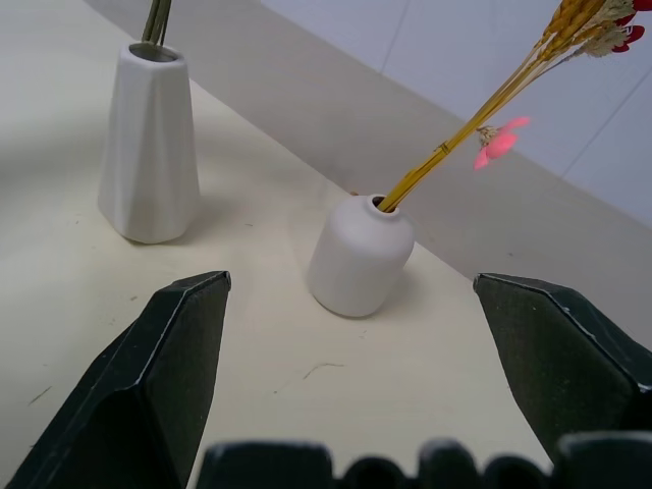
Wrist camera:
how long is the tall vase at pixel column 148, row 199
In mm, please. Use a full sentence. In the real world, the longest dimension of the tall vase at pixel column 148, row 199 is about 146 millimeters.
